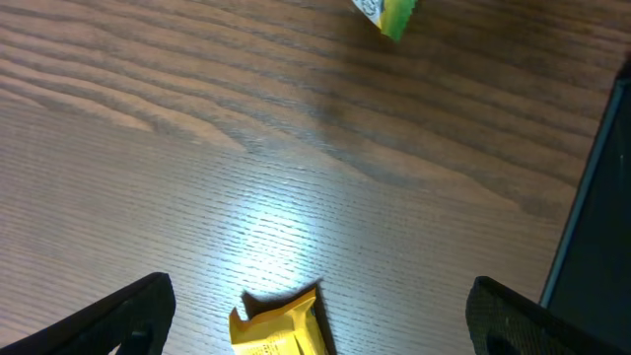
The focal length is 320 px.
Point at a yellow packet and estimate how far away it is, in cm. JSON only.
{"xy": [281, 331], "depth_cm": 18.5}
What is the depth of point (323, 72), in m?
0.18
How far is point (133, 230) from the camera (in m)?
0.21
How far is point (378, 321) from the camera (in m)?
0.20
